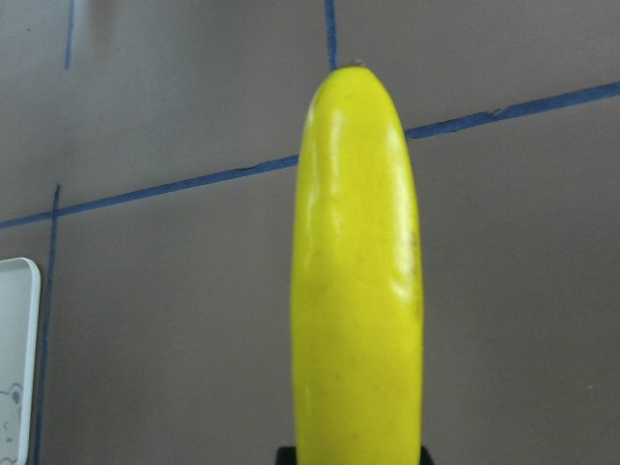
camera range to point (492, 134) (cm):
34.5
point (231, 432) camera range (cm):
41.4
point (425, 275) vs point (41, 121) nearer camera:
point (425, 275)
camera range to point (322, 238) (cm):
11.9
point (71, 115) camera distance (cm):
63.5
